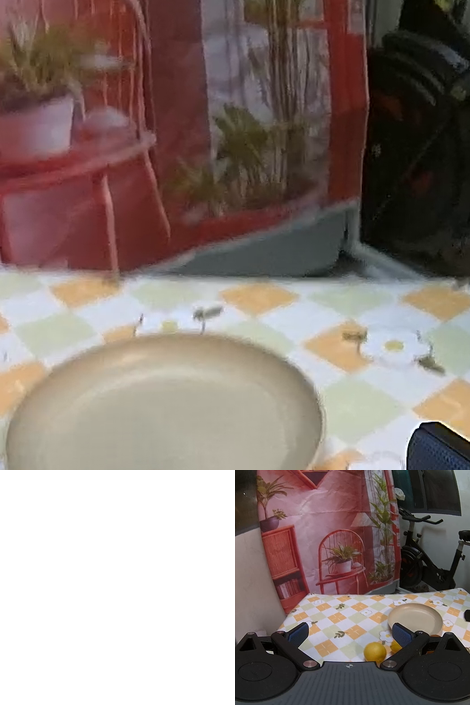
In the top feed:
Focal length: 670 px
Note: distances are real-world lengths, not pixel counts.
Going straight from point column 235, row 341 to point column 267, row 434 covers 8.1 cm.
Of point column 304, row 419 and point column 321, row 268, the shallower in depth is point column 304, row 419.
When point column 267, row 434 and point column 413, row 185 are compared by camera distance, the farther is point column 413, row 185.
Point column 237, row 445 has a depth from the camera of 40.4 cm.
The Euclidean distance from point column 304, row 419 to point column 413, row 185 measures 114.4 cm.
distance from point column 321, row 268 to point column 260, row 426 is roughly 110.8 cm
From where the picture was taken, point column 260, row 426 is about 41.8 cm away.
